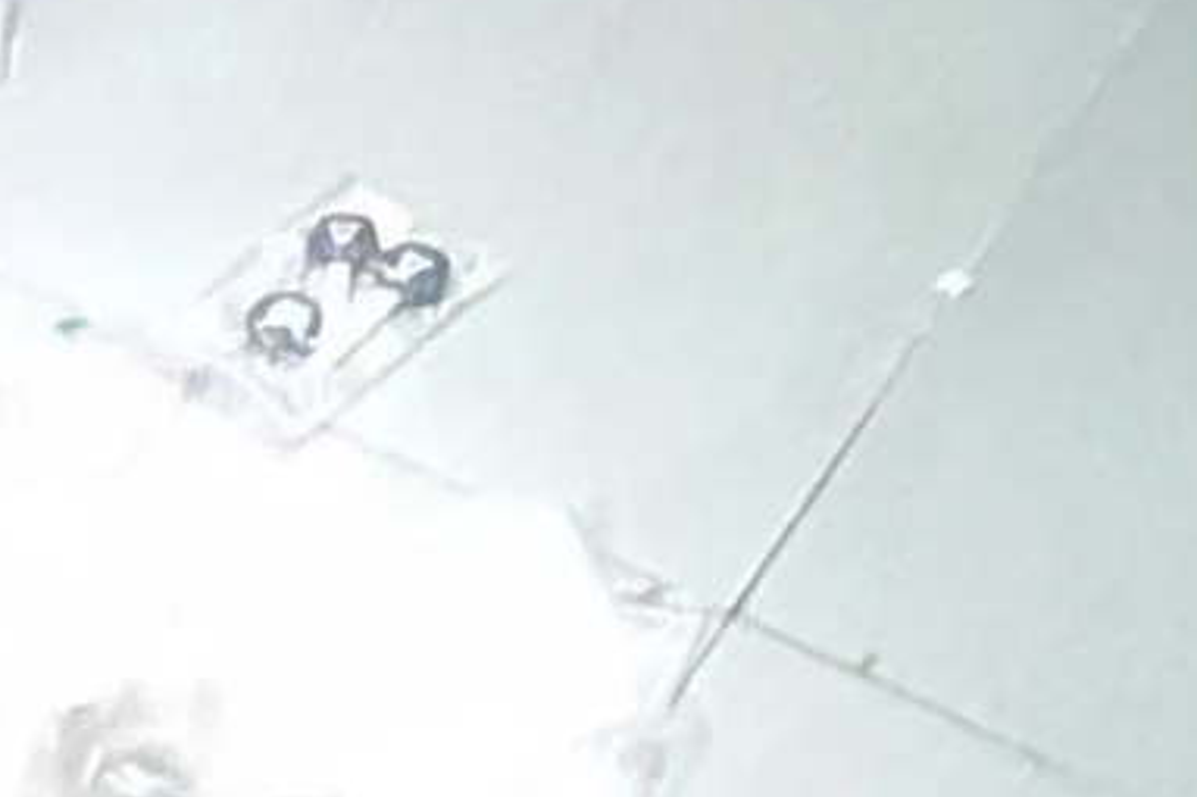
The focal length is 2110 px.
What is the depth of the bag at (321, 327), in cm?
89.5
